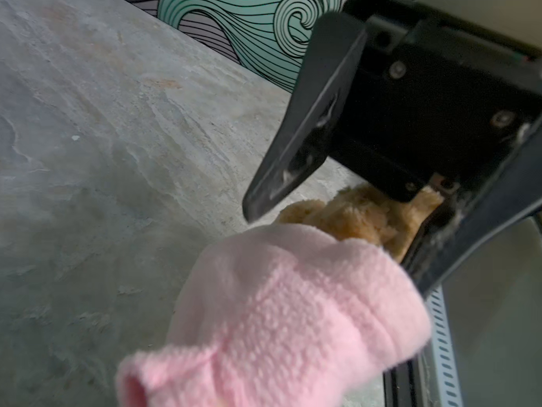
1. In the gripper's frame, what is the left/right and up/down move toward the pink garment at (x=265, y=319)?
right: 5mm / up: 43mm
2. Report the depth value at the pink garment at (x=265, y=319).
63mm
